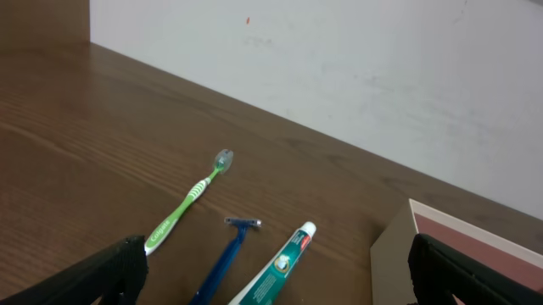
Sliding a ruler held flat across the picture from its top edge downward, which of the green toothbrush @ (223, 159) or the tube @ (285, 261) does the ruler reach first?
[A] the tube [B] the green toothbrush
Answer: B
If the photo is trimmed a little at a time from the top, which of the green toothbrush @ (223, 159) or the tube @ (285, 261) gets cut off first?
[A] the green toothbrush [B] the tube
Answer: A
